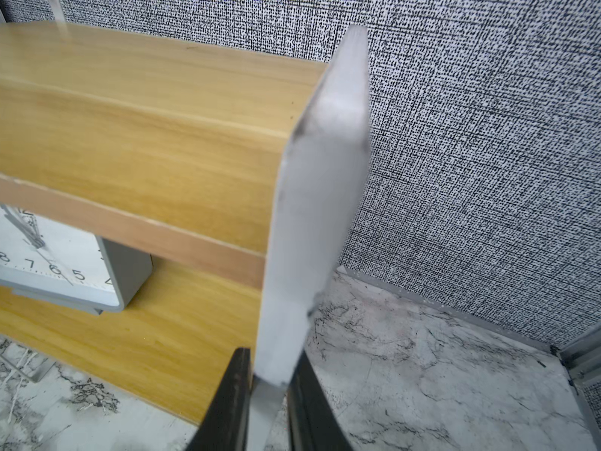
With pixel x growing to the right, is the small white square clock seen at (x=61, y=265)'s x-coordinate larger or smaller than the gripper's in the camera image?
smaller
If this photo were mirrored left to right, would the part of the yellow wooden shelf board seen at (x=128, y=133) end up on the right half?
yes
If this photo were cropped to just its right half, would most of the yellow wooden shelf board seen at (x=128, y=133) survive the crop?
no
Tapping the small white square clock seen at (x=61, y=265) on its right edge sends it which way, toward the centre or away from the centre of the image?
away from the centre
